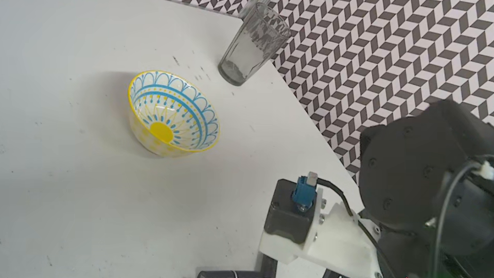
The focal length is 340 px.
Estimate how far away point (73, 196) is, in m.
0.34
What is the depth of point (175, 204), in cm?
41.2
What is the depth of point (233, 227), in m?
0.45
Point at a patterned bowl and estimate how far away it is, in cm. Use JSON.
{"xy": [172, 115], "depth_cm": 47.7}
